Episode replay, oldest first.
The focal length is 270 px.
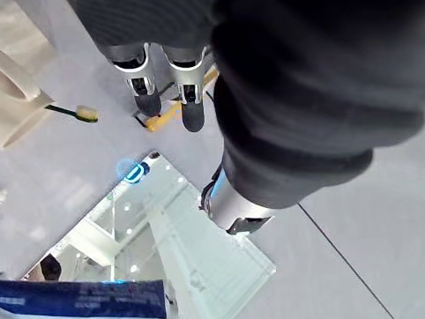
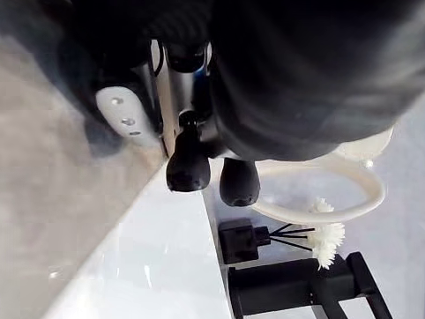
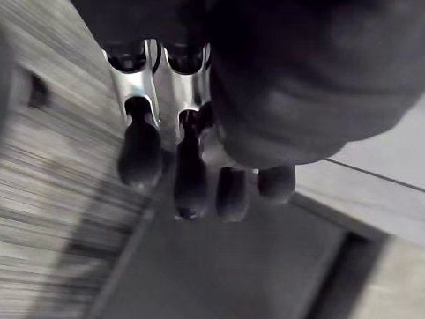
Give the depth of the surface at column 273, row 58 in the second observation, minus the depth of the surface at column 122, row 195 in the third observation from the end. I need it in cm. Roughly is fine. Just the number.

-65

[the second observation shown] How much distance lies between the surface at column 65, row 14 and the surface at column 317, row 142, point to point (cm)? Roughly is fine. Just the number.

9

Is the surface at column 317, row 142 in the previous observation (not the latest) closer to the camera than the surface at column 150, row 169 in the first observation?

yes

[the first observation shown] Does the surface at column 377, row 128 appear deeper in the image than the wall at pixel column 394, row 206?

no

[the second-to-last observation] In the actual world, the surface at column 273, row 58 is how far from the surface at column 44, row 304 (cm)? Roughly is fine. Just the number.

12

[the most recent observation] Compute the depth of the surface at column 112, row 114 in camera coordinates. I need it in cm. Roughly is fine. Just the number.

62

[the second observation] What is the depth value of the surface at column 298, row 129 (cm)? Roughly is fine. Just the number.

7

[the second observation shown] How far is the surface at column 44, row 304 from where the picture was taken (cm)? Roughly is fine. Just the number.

10

